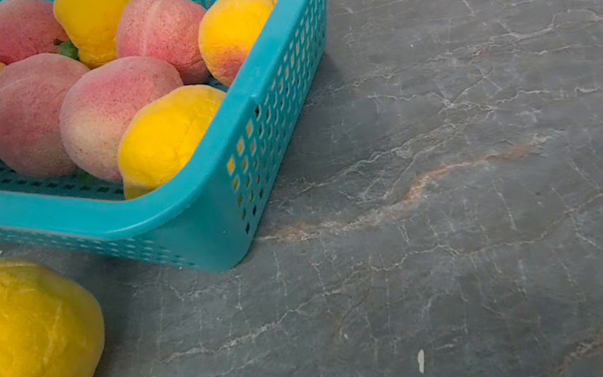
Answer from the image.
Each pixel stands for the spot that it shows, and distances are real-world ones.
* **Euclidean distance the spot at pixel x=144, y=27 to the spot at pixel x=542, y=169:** 11 inches
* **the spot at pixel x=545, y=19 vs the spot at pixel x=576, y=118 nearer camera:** the spot at pixel x=576, y=118
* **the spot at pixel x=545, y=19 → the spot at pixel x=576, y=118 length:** 4 inches
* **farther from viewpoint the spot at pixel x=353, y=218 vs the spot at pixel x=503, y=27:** the spot at pixel x=503, y=27
